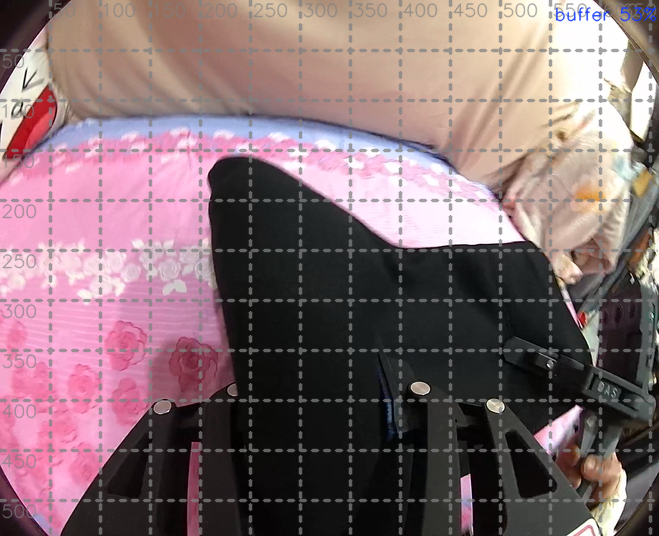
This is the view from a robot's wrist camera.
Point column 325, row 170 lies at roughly 36.9 cm from the camera.
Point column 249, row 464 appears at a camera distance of 5.6 cm.
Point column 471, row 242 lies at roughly 37.6 cm from the camera.
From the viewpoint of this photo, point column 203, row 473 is 4.3 cm away.
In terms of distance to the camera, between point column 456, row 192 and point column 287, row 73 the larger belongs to point column 456, row 192.
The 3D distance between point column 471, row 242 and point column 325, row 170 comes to 26.4 cm.
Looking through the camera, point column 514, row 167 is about 53.8 cm away.
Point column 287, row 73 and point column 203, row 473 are 47.9 cm apart.
